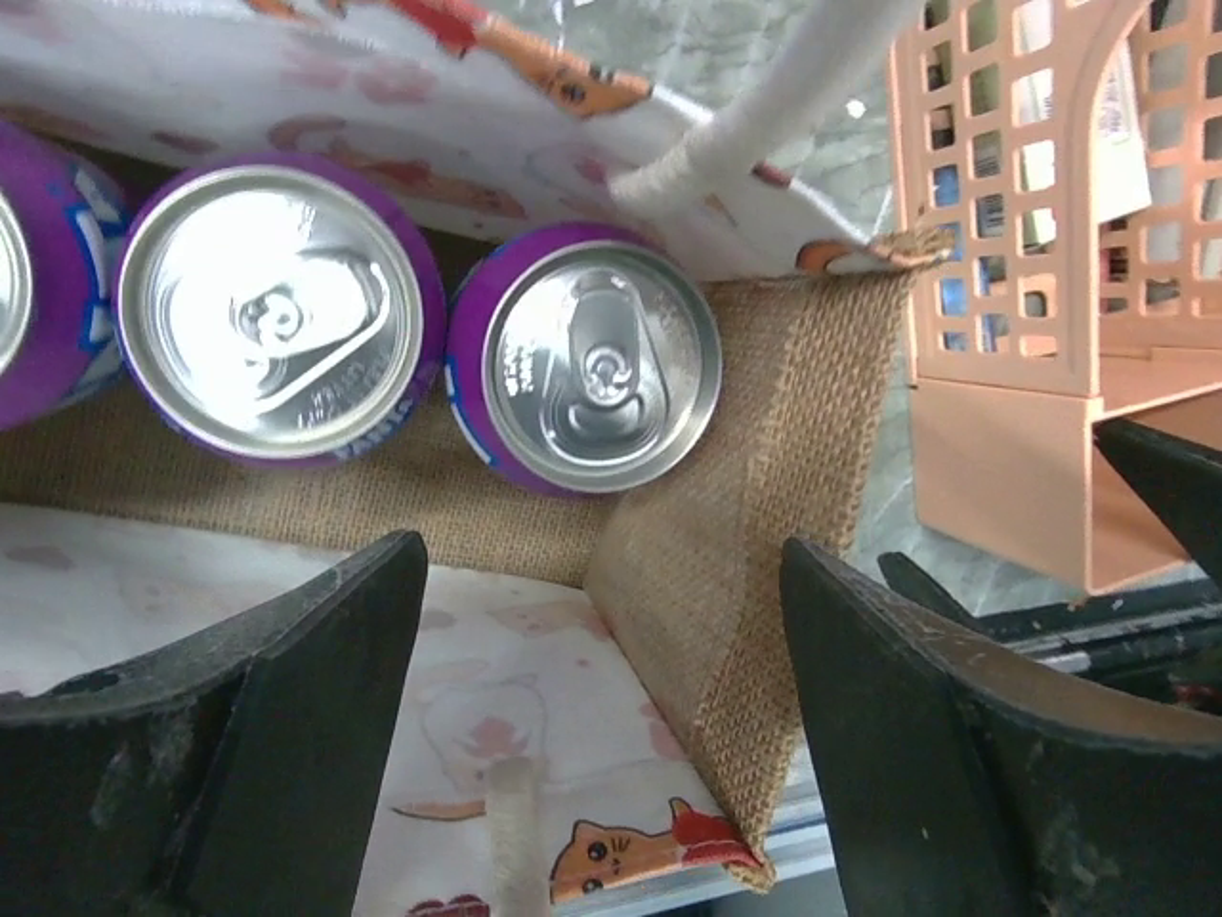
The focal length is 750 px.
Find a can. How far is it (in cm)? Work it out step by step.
Position in the image: (583, 354)
Opposite edges: (447, 359), (720, 359)
Size in pixels = 720 - 447 = 273 px
Real size ≈ 6.0 cm
Depth = focal length · real size / size in pixels = 750 · 6.0 / 273 = 16.5 cm
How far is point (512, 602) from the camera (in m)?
0.253
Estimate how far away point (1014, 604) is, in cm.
36.1
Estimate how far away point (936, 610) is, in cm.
22.7
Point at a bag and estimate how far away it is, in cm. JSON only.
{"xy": [493, 132], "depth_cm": 14.7}
